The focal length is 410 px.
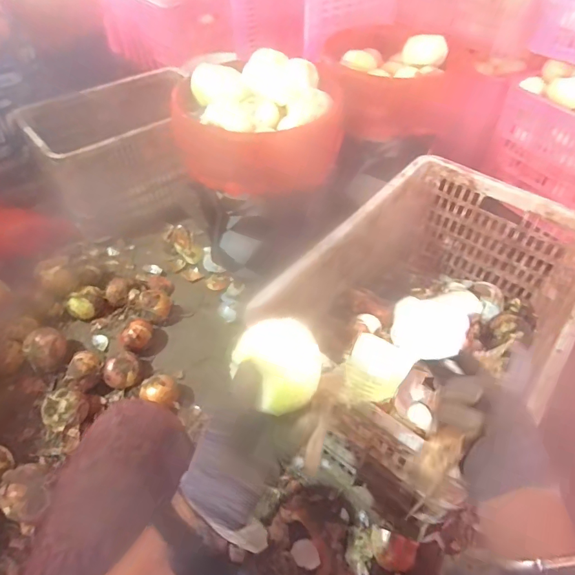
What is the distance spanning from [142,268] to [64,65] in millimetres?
962

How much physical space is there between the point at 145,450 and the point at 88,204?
38.13 inches

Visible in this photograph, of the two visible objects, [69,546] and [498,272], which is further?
[498,272]

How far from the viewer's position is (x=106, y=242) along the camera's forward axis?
118.3 centimetres

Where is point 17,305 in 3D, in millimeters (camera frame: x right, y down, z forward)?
(-610, 42, 922)

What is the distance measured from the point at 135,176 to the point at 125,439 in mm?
945

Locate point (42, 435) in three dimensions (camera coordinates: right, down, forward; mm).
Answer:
(-492, 297, 821)

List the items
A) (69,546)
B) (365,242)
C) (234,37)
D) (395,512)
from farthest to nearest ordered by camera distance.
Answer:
1. (234,37)
2. (365,242)
3. (395,512)
4. (69,546)

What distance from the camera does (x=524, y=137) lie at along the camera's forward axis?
1016 millimetres

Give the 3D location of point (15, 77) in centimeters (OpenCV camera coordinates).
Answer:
(-76.6, -58.9, 114.7)

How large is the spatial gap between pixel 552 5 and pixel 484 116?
277 mm

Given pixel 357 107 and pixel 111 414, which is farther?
pixel 357 107

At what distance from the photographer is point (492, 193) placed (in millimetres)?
748

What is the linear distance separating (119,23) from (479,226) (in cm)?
142.1

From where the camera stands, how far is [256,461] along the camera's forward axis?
35.3 centimetres

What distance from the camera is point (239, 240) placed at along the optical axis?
907mm

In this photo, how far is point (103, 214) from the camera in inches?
46.66

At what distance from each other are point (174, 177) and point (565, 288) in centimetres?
99.9

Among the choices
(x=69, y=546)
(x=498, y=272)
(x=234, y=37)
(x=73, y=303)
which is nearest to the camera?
(x=69, y=546)

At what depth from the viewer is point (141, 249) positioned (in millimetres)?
1168

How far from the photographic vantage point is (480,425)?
339 millimetres

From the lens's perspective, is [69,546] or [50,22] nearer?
[69,546]

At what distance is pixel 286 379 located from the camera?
348mm
